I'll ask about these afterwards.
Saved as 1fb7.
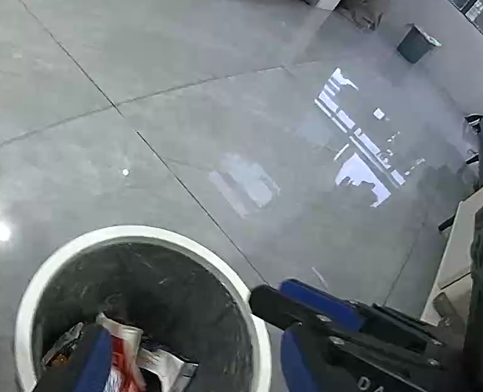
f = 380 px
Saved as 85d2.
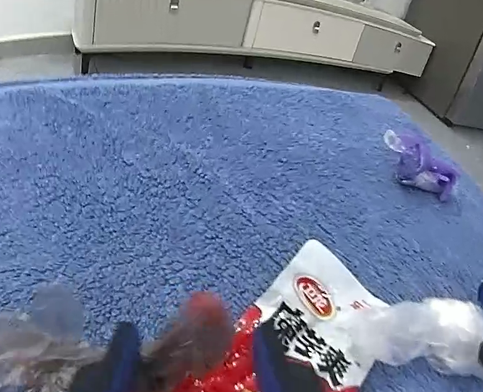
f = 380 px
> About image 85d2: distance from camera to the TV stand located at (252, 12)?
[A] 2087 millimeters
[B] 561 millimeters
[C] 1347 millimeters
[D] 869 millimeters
C
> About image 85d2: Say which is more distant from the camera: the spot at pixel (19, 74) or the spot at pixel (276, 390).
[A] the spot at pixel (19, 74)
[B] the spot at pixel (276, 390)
A
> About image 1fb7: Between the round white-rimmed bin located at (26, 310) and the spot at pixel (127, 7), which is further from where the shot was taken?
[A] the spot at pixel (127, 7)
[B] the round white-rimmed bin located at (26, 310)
A
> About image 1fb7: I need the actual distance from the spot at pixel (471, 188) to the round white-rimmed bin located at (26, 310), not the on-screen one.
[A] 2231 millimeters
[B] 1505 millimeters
A
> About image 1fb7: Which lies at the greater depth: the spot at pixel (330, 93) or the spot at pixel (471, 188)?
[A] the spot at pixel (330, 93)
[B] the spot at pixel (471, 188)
B
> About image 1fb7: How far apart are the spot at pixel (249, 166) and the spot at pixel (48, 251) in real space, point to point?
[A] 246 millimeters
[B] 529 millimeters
B
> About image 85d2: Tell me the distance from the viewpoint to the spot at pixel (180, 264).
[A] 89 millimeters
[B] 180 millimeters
B
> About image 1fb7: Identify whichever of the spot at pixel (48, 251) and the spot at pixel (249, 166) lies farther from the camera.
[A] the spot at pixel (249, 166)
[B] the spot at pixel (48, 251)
A
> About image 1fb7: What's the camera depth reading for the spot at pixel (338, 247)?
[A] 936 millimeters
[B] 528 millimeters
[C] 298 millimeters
A
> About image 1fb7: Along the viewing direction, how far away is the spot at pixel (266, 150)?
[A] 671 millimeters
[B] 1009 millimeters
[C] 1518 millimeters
B
